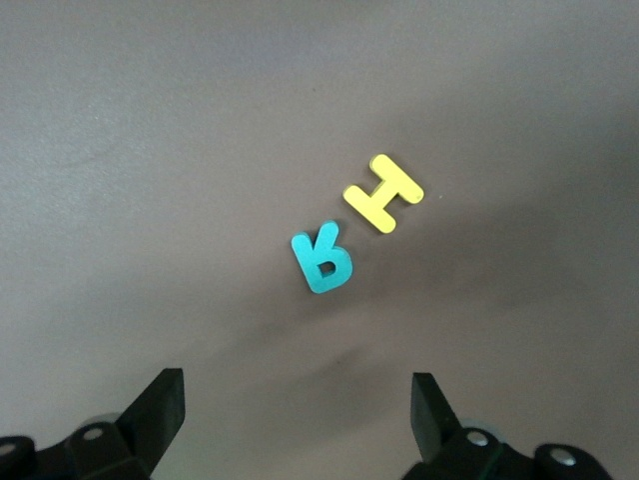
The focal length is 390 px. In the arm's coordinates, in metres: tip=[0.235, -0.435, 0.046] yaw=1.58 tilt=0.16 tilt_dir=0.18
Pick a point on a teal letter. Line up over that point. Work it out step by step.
Teal letter: pixel (318, 255)
Spot straight below the gripper: (301, 329)
Error right in the picture ~ 0.010 m
Error up in the picture ~ 0.046 m
Picture right, in the arm's axes = (cos(yaw), sin(yaw)) = (cos(1.58), sin(1.58)) = (-0.009, 1.000)
Picture up, in the arm's axes = (-sin(yaw), cos(yaw)) = (-1.000, -0.009)
Move = error right * picture right + error up * picture up = 0.010 * (-0.009, 1.000) + 0.046 * (-1.000, -0.009) = (-0.046, 0.010) m
Target = tip + move = (0.235, -0.435) + (-0.046, 0.010) = (0.189, -0.425) m
Distance to move = sqrt((-0.046)**2 + 0.010**2) = 0.047 m
Lined up before moving (within 0.02 m)? 0.047 >= 0.02, so no
